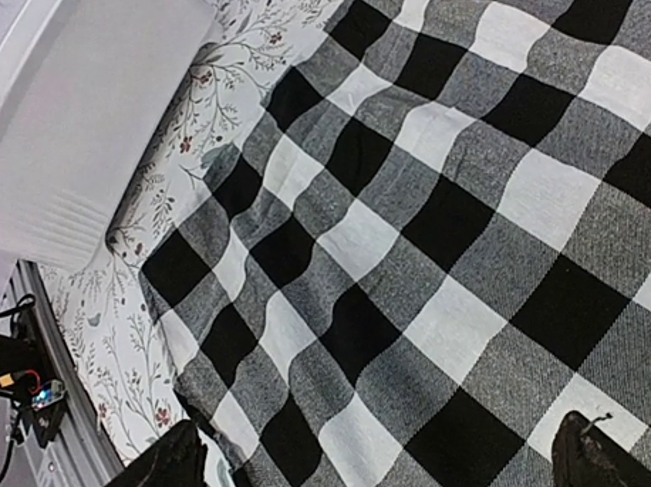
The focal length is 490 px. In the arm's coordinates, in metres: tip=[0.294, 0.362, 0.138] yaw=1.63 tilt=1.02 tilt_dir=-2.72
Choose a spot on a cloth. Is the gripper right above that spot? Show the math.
Cloth: pixel (526, 203)
Where the gripper would land: (521, 428)
Error right in the picture ~ 0.015 m
Error up in the picture ~ 0.103 m
Picture right, in the arm's axes = (cos(yaw), sin(yaw)) = (cos(1.63), sin(1.63)) = (-0.059, 0.998)
Picture up, in the arm's axes = (-sin(yaw), cos(yaw)) = (-0.998, -0.059)
Move = error right * picture right + error up * picture up = 0.015 * (-0.059, 0.998) + 0.103 * (-0.998, -0.059) = (-0.104, 0.009) m
Target = tip + move = (0.294, 0.362) + (-0.104, 0.009) = (0.190, 0.371) m
Distance to move = sqrt((-0.104)**2 + 0.009**2) = 0.104 m
Lined up (within 0.02 m)? 0.104 >= 0.02, so no
